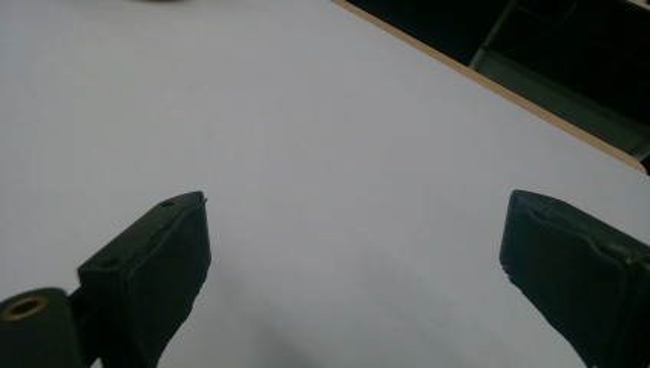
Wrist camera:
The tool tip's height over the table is 6 centimeters.
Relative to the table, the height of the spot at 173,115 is 0 centimeters.
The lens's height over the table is 14 centimeters.
